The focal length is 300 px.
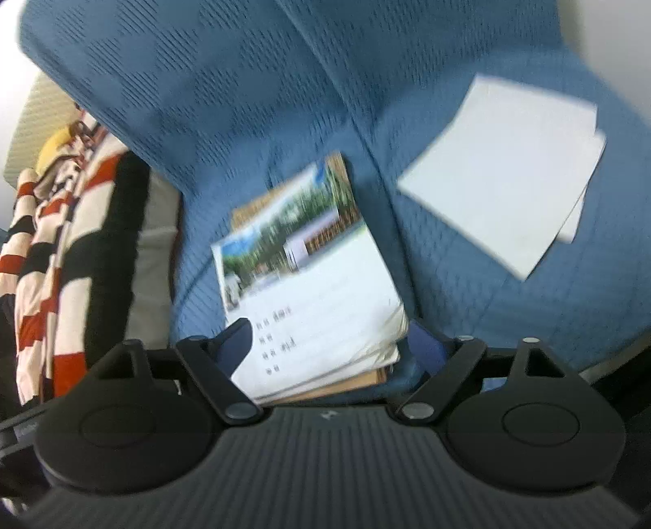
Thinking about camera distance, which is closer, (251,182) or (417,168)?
(417,168)

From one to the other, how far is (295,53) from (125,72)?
253mm

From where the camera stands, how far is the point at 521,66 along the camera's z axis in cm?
27.6

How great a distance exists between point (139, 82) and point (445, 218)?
450 millimetres

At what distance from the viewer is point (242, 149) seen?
0.454 metres

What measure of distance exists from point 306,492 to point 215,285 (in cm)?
39.0

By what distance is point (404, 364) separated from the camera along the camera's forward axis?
234 mm

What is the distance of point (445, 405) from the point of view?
0.193 feet

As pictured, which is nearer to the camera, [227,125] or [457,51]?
[457,51]

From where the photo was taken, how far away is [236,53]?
306mm

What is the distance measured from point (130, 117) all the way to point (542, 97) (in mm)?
579

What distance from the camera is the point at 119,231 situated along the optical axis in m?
0.400

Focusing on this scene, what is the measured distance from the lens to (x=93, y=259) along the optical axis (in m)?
0.356

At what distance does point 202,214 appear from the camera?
473mm

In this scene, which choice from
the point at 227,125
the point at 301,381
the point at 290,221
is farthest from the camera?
the point at 227,125

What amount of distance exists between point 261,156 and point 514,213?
0.363 metres

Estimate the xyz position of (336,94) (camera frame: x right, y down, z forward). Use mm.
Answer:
(6, -227, 366)

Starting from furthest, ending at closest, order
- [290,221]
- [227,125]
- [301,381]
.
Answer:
1. [227,125]
2. [290,221]
3. [301,381]

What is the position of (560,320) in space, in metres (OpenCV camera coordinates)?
(0.188, 0.048, 0.194)

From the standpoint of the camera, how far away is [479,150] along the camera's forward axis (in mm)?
271

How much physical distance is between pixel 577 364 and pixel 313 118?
0.433 metres

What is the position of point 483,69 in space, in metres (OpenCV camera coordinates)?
(0.199, -0.252, 0.302)

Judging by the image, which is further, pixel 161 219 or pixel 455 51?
pixel 161 219
